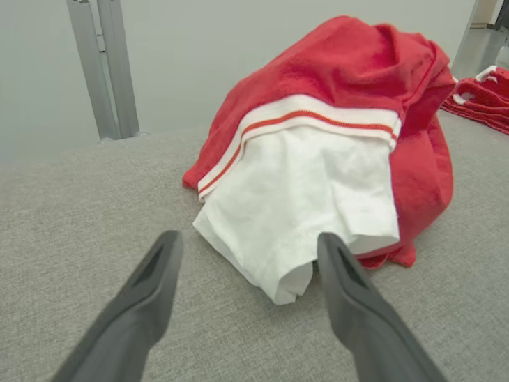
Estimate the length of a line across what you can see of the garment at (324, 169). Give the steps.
Actual size ≈ 15.1 cm
Endpoints: (254, 285), (409, 33)
Size in the image = sqrt((409 - 254)^2 + (285 - 33)^2) = 296 px
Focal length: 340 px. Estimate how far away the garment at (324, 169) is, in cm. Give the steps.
Depth = focal length * actual size / size in the image = 340 * 15.1 / 296 = 17.3 cm
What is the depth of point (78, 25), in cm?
53.2
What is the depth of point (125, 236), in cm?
23.1
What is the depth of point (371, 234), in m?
0.150
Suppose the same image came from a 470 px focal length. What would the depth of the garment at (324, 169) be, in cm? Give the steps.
Depth = focal length * actual size / size in the image = 470 * 15.1 / 296 = 24.0 cm
